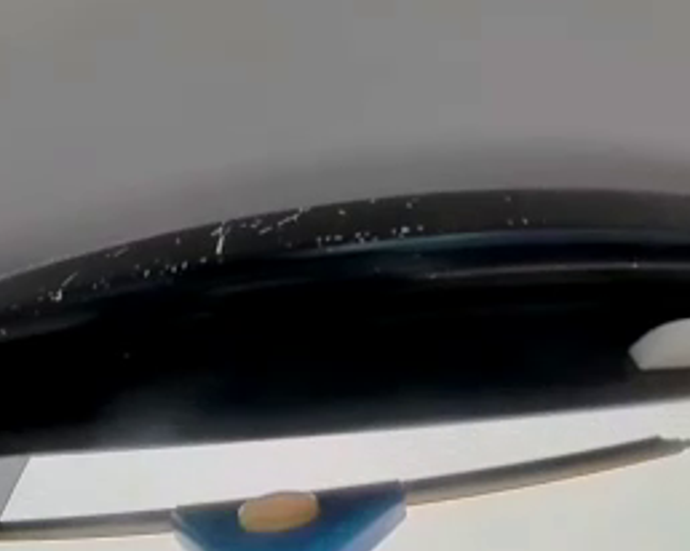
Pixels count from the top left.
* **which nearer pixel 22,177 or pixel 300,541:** pixel 300,541
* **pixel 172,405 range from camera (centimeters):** 9.8
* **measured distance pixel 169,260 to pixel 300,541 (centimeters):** 8.9
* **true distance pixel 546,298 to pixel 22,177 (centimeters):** 27.3
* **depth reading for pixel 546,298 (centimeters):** 11.1
